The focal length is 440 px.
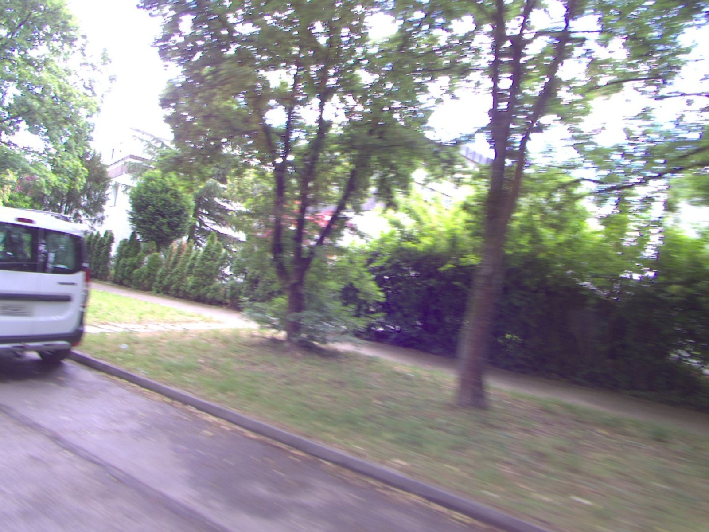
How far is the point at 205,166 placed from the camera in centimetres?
883

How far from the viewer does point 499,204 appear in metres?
5.34

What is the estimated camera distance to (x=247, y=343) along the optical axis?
301 inches

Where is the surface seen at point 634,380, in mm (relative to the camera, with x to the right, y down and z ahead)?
(5584, 2200, 8920)

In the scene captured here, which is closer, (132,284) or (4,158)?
(4,158)

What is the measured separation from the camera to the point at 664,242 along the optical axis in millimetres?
9140

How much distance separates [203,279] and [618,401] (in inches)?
464

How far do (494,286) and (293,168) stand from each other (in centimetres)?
425

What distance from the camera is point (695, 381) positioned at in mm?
8567

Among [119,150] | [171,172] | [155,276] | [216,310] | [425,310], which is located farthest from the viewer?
[119,150]

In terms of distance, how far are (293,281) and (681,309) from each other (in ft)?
23.7

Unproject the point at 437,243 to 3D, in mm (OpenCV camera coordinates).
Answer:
(2048, -541, 11024)

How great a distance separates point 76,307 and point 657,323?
380 inches

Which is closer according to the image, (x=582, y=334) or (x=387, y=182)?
(x=387, y=182)

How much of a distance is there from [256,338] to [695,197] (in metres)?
8.27

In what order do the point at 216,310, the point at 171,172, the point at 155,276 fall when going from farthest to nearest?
the point at 155,276 → the point at 216,310 → the point at 171,172

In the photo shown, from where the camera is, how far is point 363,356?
7892 mm

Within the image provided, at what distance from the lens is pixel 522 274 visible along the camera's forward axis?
9808 mm

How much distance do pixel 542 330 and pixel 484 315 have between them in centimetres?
700

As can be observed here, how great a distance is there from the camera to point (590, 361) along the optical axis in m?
9.35

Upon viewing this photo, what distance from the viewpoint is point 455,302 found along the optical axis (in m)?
10.5

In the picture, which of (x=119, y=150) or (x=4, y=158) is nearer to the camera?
(x=4, y=158)

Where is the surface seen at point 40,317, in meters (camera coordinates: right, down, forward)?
(-3.47, 0.54, 4.68)
